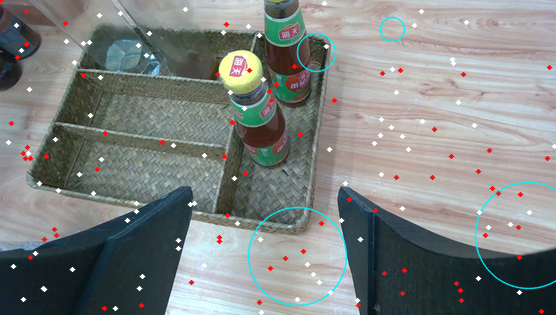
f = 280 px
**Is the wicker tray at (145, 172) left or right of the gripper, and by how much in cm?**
Close to 17.9cm left.

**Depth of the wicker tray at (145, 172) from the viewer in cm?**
40.0cm from the camera.

